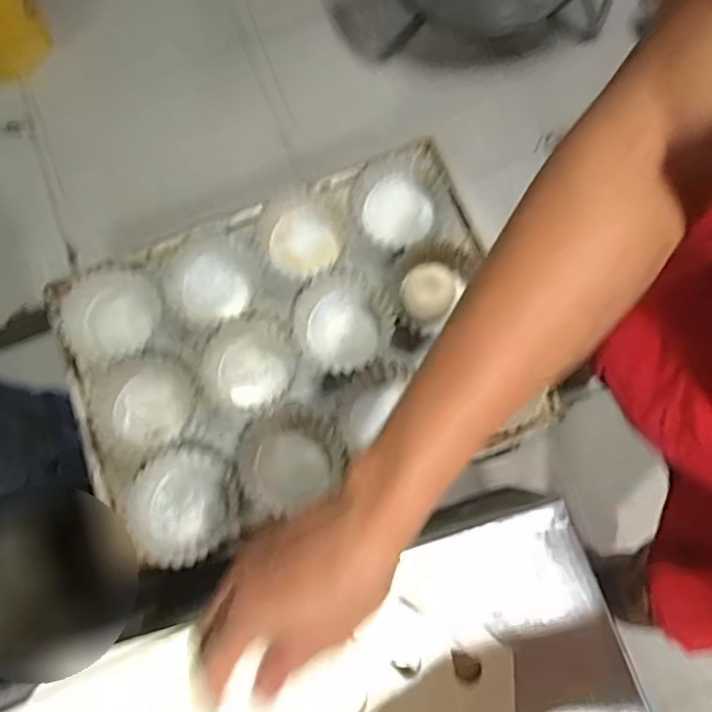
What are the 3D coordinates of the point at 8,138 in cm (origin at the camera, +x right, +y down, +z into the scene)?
(-105.2, -65.8, 174.5)

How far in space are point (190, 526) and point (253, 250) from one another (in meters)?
0.283

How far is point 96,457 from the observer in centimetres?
56.9

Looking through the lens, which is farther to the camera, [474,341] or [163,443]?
[163,443]

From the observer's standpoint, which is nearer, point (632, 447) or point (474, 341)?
point (474, 341)

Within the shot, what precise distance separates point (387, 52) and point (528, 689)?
151.4cm

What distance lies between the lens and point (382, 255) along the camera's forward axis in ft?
1.957

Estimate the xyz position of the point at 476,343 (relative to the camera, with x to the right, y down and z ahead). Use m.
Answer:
(0.066, -0.007, 0.316)

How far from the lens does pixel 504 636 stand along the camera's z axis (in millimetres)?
404

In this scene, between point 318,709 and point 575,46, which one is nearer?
point 318,709

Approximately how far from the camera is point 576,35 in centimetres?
148.0

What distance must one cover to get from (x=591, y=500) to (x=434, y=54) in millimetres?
1180

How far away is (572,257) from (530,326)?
1.59 inches

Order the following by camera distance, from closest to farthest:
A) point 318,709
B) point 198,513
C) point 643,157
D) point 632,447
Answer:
point 643,157, point 318,709, point 198,513, point 632,447

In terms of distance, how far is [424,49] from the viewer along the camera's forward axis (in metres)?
1.531

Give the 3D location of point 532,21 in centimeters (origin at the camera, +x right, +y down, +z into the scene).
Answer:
(41.9, -79.5, 137.0)

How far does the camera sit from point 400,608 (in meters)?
0.416

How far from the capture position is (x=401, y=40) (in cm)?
151.5

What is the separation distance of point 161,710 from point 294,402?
10.60 inches

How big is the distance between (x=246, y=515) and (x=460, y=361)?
0.312 metres

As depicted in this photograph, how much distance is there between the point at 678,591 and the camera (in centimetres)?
58.0

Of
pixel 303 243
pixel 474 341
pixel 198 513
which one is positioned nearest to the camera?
pixel 474 341

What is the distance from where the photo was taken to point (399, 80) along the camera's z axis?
5.267ft
